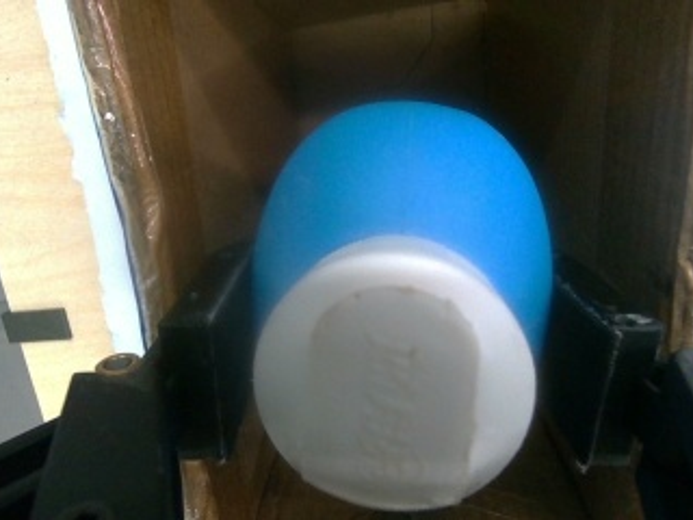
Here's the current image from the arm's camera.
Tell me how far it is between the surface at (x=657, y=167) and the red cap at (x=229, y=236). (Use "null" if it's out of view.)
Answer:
null
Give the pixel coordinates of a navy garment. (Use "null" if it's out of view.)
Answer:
null
